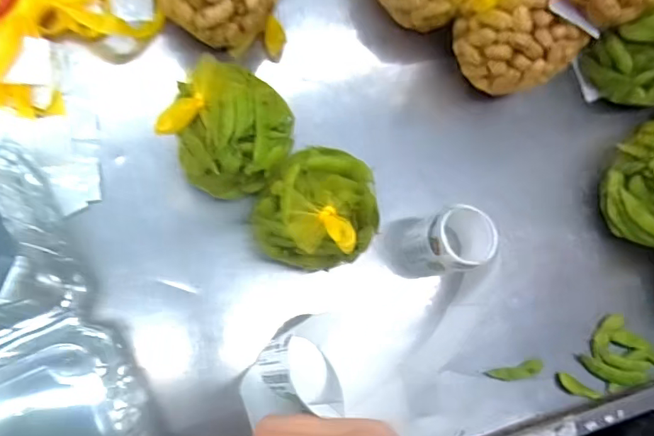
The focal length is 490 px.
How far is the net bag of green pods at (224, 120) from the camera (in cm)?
42.5
